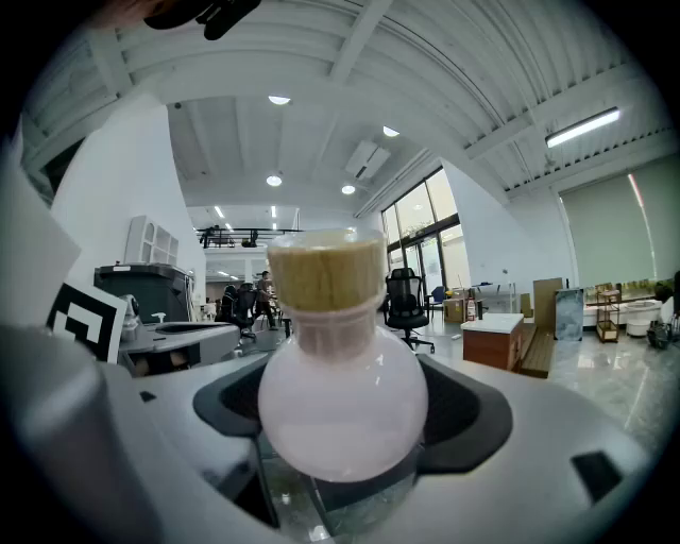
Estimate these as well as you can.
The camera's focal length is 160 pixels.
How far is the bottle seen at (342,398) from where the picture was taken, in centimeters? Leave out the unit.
6
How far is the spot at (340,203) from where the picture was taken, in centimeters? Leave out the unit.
653
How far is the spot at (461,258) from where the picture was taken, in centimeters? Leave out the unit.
372
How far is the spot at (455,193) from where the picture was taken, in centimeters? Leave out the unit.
334
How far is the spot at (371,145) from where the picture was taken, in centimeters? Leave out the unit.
396
